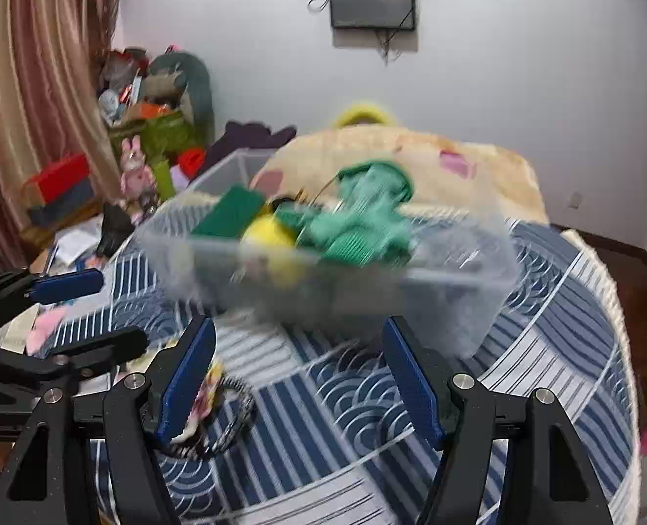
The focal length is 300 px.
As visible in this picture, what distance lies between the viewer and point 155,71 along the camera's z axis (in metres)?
1.359

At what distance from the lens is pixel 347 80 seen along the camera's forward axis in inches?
51.74

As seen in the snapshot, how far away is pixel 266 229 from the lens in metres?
0.182

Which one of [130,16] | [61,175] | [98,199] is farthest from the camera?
[130,16]

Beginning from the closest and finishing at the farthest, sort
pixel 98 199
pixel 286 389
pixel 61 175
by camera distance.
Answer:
pixel 286 389 → pixel 61 175 → pixel 98 199

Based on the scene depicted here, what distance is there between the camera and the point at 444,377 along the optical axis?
8.2 cm

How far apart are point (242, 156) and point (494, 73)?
4.651 feet

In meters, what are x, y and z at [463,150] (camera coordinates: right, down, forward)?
(0.380, -0.291, 0.703)

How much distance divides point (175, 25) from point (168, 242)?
1951 mm

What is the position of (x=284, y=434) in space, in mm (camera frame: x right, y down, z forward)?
(-20, 100, 154)

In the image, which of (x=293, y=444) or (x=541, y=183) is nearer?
(x=293, y=444)

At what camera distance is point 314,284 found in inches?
6.91

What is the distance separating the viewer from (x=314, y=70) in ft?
4.342

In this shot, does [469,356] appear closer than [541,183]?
Yes

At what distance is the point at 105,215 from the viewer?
0.641 metres

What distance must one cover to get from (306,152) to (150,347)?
0.233 m

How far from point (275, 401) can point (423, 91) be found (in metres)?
1.499

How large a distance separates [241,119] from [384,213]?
1.736 metres

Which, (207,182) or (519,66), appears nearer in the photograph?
(207,182)

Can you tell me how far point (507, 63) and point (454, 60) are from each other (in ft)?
0.913

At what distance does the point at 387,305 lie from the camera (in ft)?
0.553

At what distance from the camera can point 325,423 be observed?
6.17 inches

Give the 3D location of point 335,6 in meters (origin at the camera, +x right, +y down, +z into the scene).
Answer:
(0.087, -1.174, 1.017)
